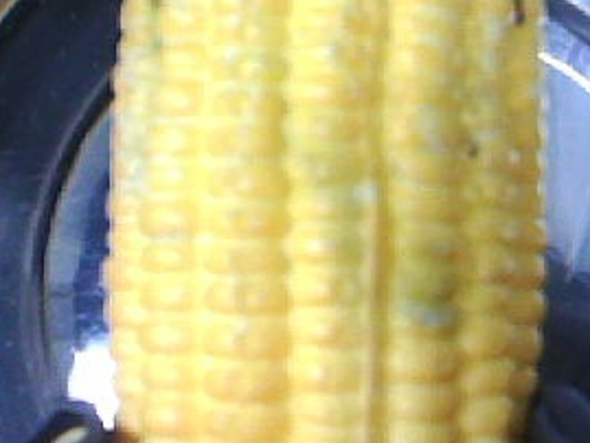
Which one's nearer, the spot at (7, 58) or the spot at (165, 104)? spot at (165, 104)
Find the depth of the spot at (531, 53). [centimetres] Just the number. 11.0
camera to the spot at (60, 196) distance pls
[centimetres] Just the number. 21.4
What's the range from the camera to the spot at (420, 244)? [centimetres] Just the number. 10.2
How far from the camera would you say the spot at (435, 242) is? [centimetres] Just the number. 10.2
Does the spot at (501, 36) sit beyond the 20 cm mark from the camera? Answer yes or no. No.
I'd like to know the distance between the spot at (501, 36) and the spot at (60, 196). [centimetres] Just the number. 12.7
